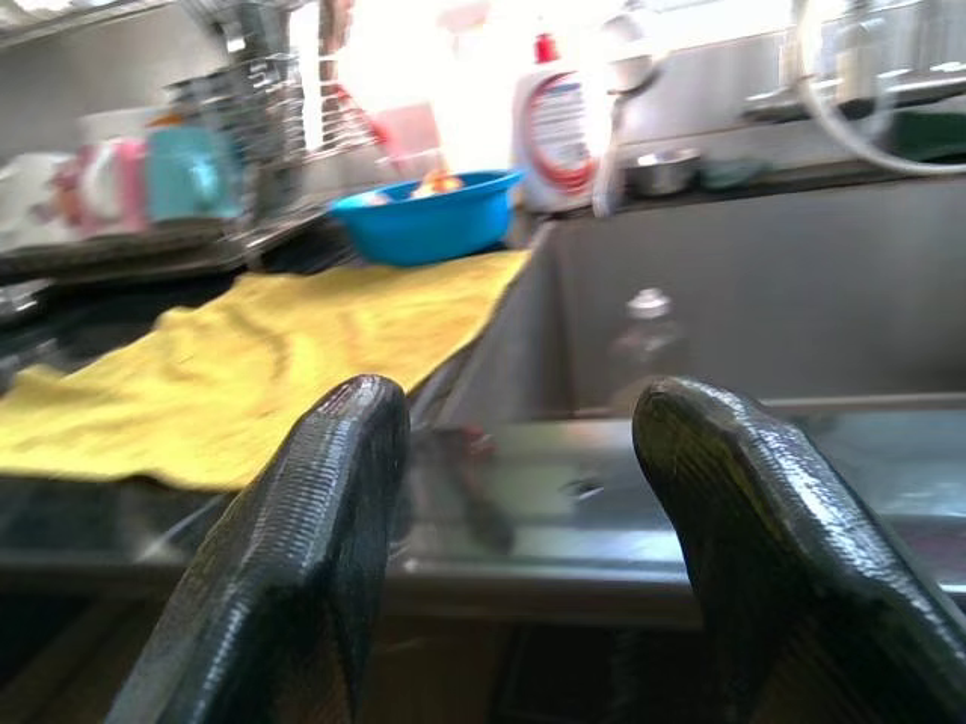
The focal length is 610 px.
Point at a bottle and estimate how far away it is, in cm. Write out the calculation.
Pixel: (652, 347)
Edge pixels: (610, 352), (686, 352)
Size in pixels = 686 − 610 = 76 px
Real size ≈ 6.5 cm
Depth = focal length × real size ÷ size in pixels = 610 × 6.5 ÷ 76 = 52.2 cm
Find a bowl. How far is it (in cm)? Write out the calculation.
Pixel: (441, 234)
Edge pixels: (348, 234), (509, 208)
Size in pixels = √((509 − 348)² + (234 − 208)²) = 163 px
Real size ≈ 12.8 cm
Depth = focal length × real size ÷ size in pixels = 610 × 12.8 ÷ 163 = 47.9 cm
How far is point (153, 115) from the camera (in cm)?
60.4
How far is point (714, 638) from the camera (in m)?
0.078
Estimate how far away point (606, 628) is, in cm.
15.8
